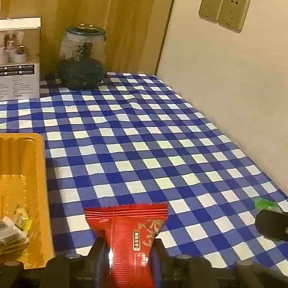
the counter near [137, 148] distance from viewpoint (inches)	21.8
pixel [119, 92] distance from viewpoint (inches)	30.1
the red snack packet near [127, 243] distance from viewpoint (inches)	5.4
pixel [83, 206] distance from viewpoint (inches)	15.6
